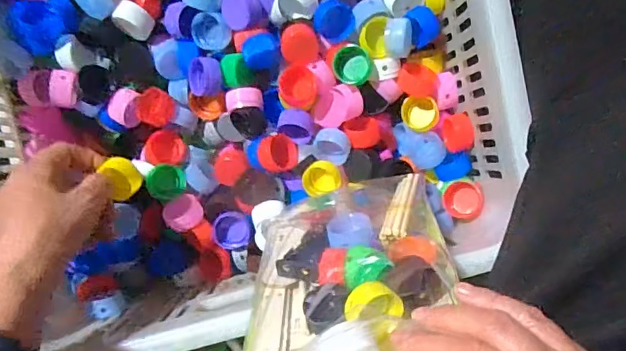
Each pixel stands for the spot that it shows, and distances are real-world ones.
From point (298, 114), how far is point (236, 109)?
0.055 metres

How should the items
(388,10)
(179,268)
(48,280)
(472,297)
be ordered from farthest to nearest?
1. (179,268)
2. (388,10)
3. (48,280)
4. (472,297)

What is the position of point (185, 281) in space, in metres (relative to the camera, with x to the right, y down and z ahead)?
(-0.122, 0.102, 0.500)

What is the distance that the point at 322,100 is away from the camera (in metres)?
0.455

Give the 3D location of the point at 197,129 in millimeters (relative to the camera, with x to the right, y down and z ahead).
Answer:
(-108, -43, 493)

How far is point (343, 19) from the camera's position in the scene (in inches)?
17.38

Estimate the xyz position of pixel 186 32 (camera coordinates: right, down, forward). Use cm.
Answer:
(-11.0, -12.5, 46.3)

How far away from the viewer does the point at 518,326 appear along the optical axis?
0.776 feet

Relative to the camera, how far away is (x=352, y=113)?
448 mm

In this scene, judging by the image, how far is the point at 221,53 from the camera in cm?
46.9

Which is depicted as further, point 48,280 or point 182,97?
point 182,97

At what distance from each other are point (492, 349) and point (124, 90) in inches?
14.94

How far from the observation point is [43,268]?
33.0 cm

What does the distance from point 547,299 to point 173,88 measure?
357 millimetres

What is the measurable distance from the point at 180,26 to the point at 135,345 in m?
0.267

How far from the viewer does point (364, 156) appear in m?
0.451

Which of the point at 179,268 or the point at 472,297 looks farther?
the point at 179,268

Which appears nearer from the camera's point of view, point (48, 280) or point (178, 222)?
point (48, 280)

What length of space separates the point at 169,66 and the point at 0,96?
0.145m

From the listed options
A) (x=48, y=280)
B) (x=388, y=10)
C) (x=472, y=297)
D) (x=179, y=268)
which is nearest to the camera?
(x=472, y=297)

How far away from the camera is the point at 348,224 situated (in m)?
0.371

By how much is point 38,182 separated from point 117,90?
132 mm

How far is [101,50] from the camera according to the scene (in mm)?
460
